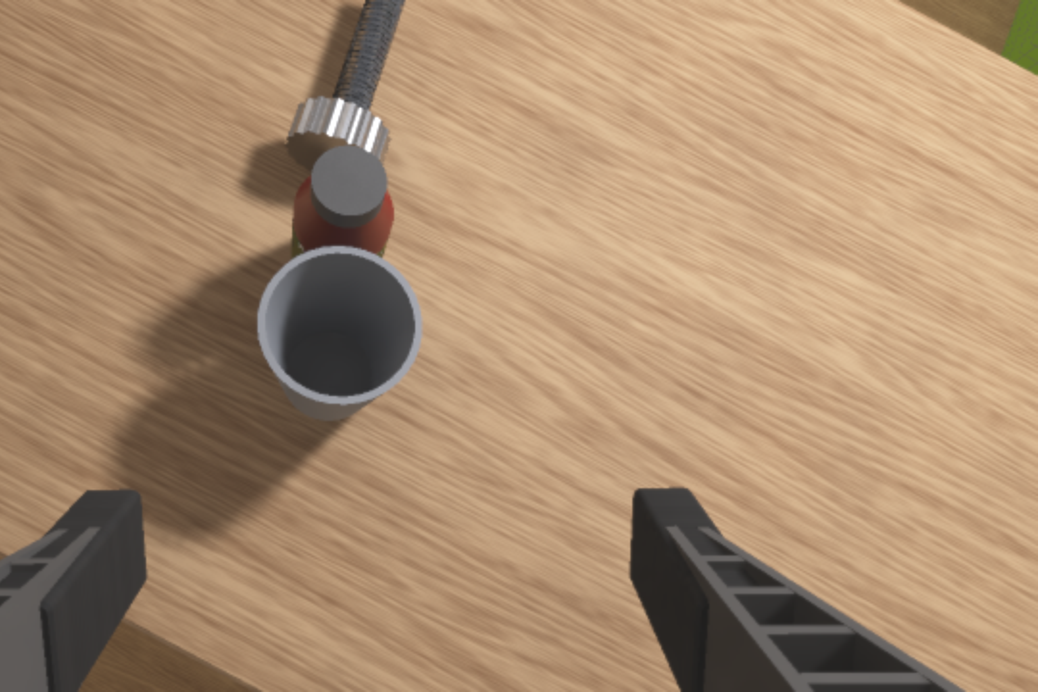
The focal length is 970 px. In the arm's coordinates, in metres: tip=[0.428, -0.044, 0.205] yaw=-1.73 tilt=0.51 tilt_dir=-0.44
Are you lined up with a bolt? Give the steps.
Bolt: pixel (352, 93)
Spot straight below the gripper: (311, 583)
Error right in the image ≈ 0.012 m
Error up in the image ≈ 0.230 m
Image right, in the arm's axes = (cos(yaw), sin(yaw)) = (cos(-1.73), sin(-1.73)) = (-0.159, -0.987)
Image up, in the arm's axes = (-sin(yaw), cos(yaw)) = (0.987, -0.159)
Move = error right × image right + error up × image up = 0.012 × (-0.159, -0.987) + 0.230 × (0.987, -0.159) = (0.225, -0.048) m
New position = tip + move = (0.428, -0.044) + (0.225, -0.048) = (0.653, -0.092) m
Distance to move = √(0.225² + (-0.048)²) = 0.230 m
Lined up (within 0.02 m)? 0.230 ≥ 0.02, so no
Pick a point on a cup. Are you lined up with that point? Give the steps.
Cup: pixel (339, 329)
Spot straight below the gripper: (311, 583)
Error right in the image ≈ 0.010 m
Error up in the image ≈ 0.117 m
Image right, in the arm's axes = (cos(yaw), sin(yaw)) = (cos(-1.73), sin(-1.73)) = (-0.159, -0.987)
Image up, in the arm's axes = (-sin(yaw), cos(yaw)) = (0.987, -0.159)
Move = error right × image right + error up × image up = 0.010 × (-0.159, -0.987) + 0.117 × (0.987, -0.159) = (0.114, -0.028) m
New position = tip + move = (0.428, -0.044) + (0.114, -0.028) = (0.542, -0.072) m
Distance to move = √(0.114² + (-0.028)²) = 0.117 m
Lined up (within 0.02 m)? 0.117 ≥ 0.02, so no
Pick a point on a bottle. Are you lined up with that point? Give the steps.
Bottle: pixel (343, 204)
Spot straight below the gripper: (311, 583)
Error right in the image ≈ 0.005 m
Error up in the image ≈ 0.142 m
Image right, in the arm's axes = (cos(yaw), sin(yaw)) = (cos(-1.73), sin(-1.73)) = (-0.159, -0.987)
Image up, in the arm's axes = (-sin(yaw), cos(yaw)) = (0.987, -0.159)
Move = error right × image right + error up × image up = 0.005 × (-0.159, -0.987) + 0.142 × (0.987, -0.159) = (0.139, -0.028) m
New position = tip + move = (0.428, -0.044) + (0.139, -0.028) = (0.567, -0.072) m
Distance to move = √(0.139² + (-0.028)²) = 0.142 m
Lined up (within 0.02 m)? 0.142 ≥ 0.02, so no
